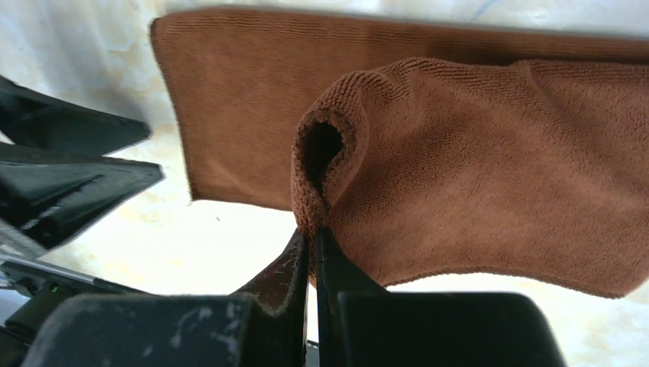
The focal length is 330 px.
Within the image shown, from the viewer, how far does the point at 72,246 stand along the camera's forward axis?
1.312 ft

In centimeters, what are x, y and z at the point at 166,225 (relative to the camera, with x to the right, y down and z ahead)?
(-15.8, 3.9, 32.9)

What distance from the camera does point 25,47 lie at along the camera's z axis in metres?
0.243

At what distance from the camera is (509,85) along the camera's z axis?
0.557 feet

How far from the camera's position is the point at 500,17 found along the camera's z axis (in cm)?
16.4

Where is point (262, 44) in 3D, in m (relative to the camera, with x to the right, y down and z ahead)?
(-0.037, -0.084, 0.197)

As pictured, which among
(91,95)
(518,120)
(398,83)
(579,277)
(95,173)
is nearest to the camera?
(398,83)

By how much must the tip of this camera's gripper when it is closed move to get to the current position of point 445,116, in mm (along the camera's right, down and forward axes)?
(69, -57, 27)

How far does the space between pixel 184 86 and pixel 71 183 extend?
0.091 metres

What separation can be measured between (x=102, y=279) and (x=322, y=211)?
1.416ft

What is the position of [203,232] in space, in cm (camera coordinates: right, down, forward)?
(-11.8, 4.5, 32.2)

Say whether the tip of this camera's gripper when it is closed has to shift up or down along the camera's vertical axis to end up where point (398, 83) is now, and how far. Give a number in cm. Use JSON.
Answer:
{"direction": "up", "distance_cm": 6.8}

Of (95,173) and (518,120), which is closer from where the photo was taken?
(518,120)

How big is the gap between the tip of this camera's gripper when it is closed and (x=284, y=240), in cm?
15.8

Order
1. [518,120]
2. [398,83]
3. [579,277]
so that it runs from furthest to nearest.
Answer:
[579,277]
[518,120]
[398,83]

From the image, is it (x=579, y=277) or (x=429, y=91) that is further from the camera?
(x=579, y=277)

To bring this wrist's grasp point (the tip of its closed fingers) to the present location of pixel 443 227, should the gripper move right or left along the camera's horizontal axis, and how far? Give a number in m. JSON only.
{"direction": "right", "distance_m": 0.078}

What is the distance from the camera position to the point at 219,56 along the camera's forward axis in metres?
0.206

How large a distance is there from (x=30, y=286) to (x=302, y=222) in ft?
1.772

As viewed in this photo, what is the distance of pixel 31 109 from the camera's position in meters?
0.207

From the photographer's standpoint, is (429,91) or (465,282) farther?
(465,282)

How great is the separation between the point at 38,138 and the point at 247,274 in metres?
0.209

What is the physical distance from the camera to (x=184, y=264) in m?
0.364

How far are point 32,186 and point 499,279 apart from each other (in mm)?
327

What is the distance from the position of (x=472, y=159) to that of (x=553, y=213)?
6.9 centimetres

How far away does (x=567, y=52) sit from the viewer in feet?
0.542

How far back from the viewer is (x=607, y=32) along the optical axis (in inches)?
6.21
